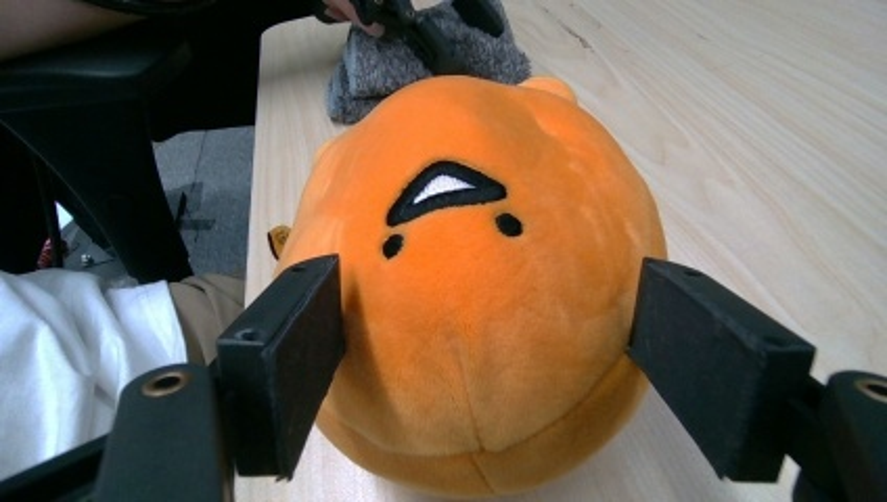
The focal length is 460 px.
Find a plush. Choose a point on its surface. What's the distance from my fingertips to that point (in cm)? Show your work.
Where the fingertips would meet: pixel (479, 277), depth ≈ 11.2 cm
Plush: pixel (478, 206), depth ≈ 8.9 cm
Ahead = object depth - fingertip depth = 8.9 - 11.2 = -2.3 cm
Right of the fingertips ≈ -0.2 cm
Down from the fingertips ≈ -1.5 cm
Straight-line distance = √(ahead² + right² + down²) = √((-2.3)² + (-0.2)² + (-1.5)²) = 2.8 cm
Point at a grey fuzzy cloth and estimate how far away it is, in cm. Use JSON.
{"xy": [379, 65], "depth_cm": 29.8}
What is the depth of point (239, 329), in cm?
6.5
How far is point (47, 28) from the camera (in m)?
0.310
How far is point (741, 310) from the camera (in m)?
0.072
